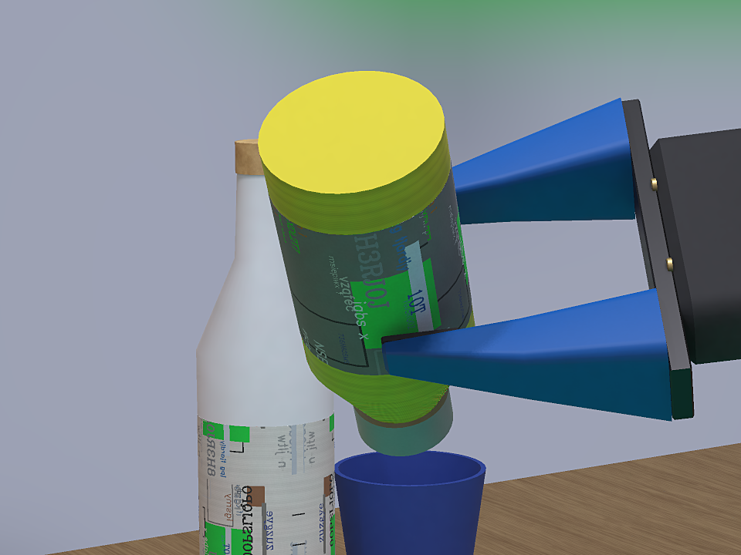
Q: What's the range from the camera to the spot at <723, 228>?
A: Roughly 24.0 inches
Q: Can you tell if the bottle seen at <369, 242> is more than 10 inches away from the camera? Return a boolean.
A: True
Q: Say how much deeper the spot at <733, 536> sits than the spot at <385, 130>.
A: Roughly 172.0 inches
